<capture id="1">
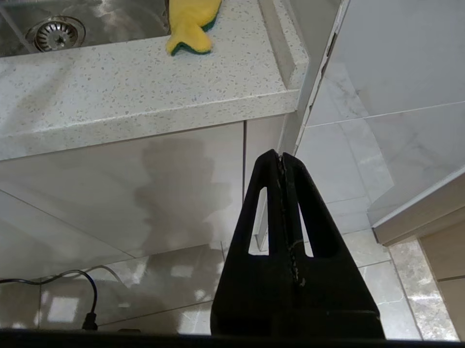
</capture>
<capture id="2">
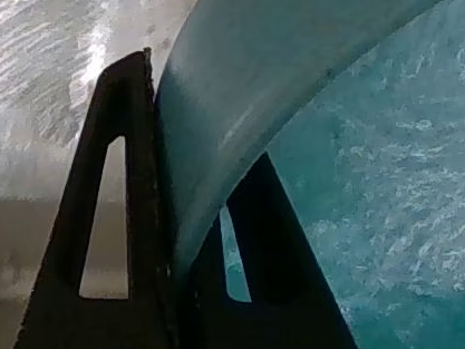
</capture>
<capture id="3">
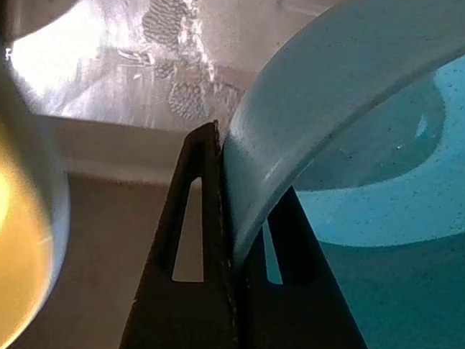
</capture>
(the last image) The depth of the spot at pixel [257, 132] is 97mm.
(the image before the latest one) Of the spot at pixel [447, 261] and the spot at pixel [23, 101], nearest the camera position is the spot at pixel [447, 261].
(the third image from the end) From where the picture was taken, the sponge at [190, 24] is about 321mm away.
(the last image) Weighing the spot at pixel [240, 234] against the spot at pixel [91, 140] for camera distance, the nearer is the spot at pixel [240, 234].
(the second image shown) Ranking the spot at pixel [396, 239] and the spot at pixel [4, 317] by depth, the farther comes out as the spot at pixel [4, 317].
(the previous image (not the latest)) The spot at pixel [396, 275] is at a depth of 159mm.
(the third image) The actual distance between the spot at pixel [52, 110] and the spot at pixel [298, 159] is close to 335mm.
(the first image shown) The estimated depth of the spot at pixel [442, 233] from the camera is 847mm.
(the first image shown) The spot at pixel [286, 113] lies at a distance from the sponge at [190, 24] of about 144mm.
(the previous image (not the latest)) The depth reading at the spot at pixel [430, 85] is 145mm.
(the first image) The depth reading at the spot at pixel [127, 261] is 1022mm.
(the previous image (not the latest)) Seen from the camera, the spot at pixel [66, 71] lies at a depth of 330mm.
